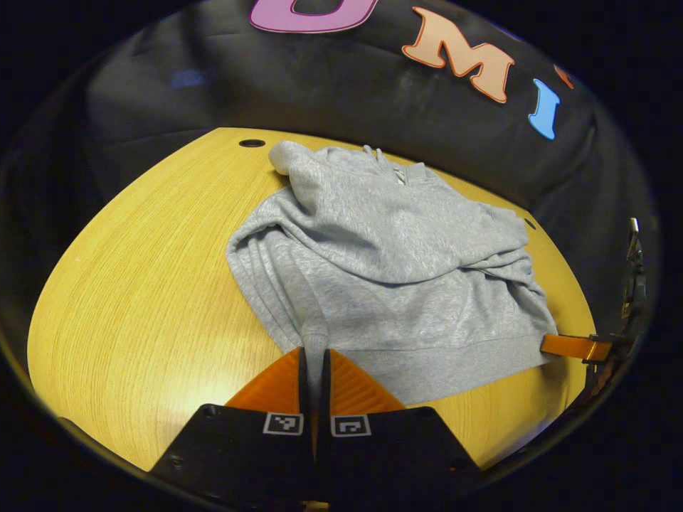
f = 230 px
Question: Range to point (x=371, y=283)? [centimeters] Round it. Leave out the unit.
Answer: 19

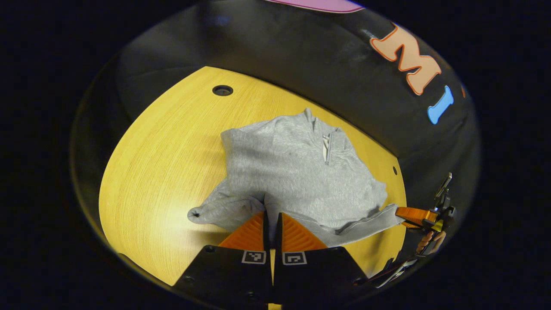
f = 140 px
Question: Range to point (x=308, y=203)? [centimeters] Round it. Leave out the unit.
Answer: 22

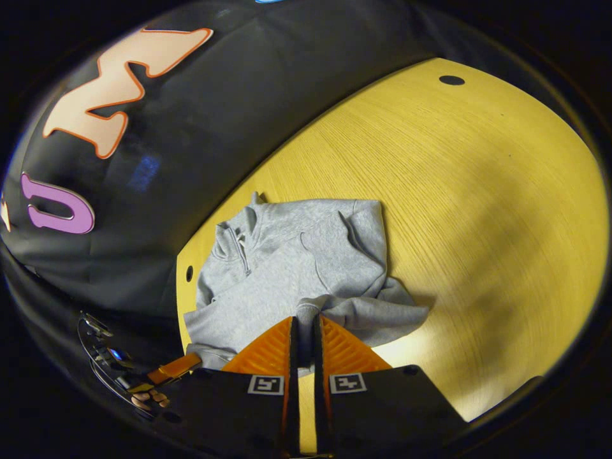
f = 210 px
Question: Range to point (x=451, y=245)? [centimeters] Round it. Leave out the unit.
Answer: 18

